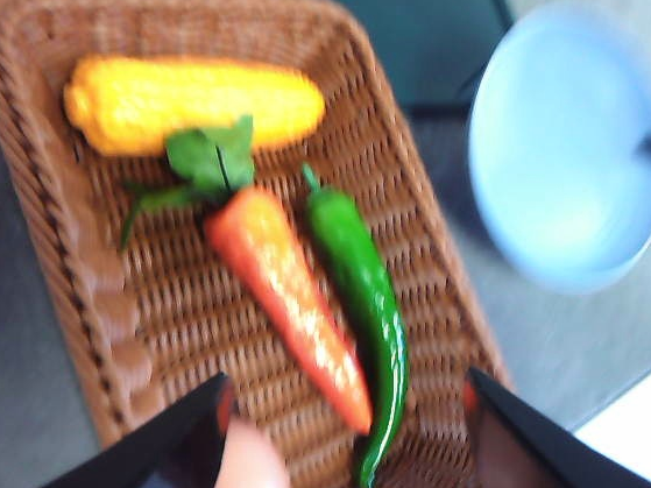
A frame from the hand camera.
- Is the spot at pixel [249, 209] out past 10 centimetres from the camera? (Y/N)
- Y
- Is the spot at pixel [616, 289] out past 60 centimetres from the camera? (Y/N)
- N
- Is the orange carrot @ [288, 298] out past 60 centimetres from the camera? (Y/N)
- N
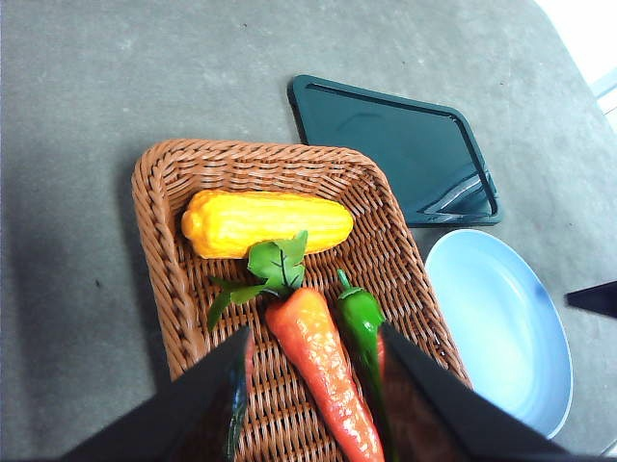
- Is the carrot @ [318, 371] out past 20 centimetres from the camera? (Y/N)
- Y
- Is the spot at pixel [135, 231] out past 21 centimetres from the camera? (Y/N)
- Y
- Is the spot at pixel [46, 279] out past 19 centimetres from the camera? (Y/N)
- Y
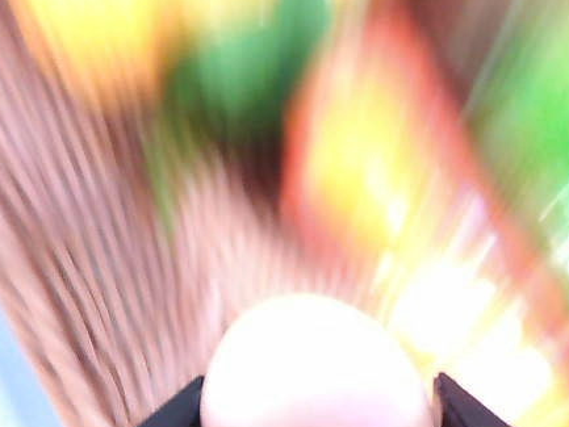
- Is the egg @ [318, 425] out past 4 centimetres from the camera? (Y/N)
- Y
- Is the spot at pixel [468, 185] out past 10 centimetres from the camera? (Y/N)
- Y
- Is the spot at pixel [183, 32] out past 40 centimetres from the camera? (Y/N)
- N
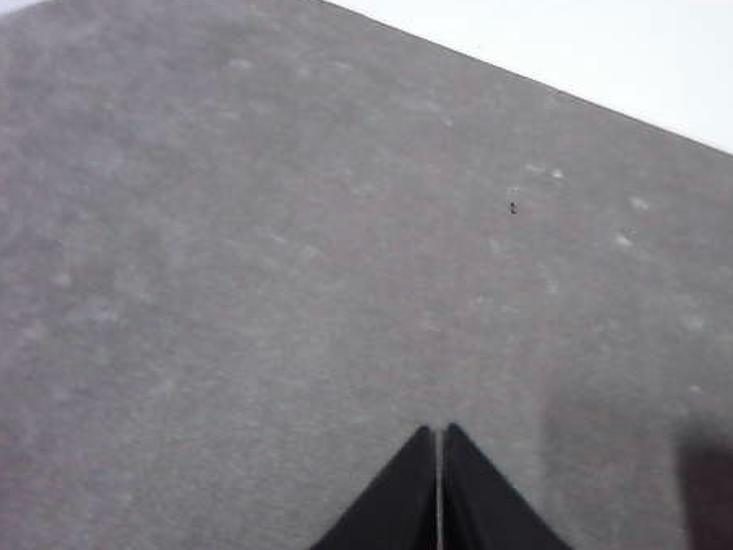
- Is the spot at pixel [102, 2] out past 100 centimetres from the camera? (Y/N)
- N
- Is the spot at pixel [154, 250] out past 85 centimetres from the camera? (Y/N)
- N
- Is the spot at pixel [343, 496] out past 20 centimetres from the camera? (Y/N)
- Y
